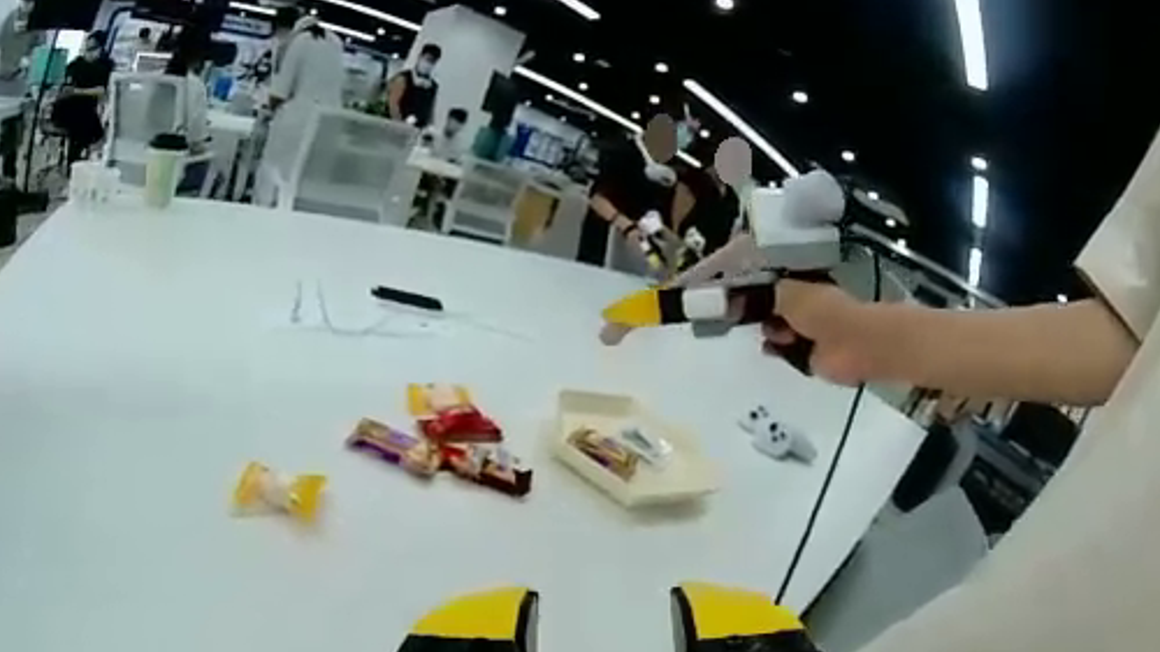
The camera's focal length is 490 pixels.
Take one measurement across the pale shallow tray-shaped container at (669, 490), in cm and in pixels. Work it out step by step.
Actual size ≈ 20.3 cm
Edges: (557, 406), (700, 497)
Apparent size = sqrt((700 - 557)^2 + (497 - 406)^2) = 169 px
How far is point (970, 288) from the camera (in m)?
4.353
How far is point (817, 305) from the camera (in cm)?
32.5
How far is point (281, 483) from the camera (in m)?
0.291
